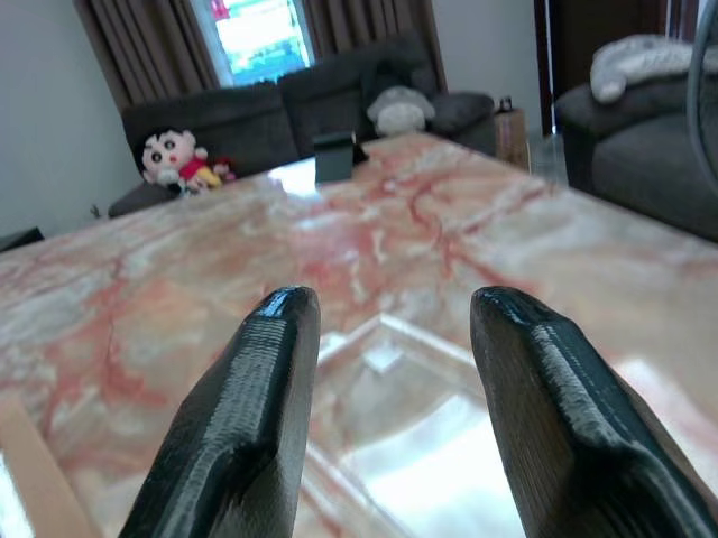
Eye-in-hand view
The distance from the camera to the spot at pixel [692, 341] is 235 millimeters.
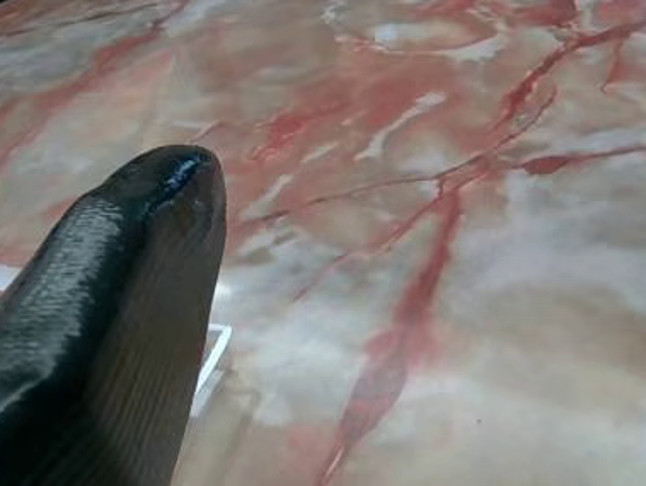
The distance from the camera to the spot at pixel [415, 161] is 327 millimeters.
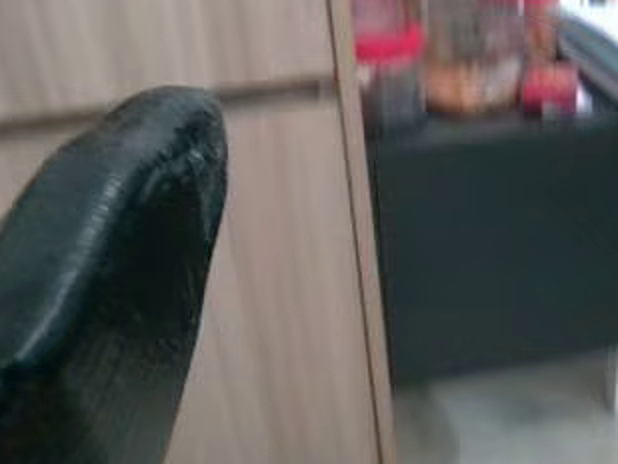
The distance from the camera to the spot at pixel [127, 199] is 70 millimeters.
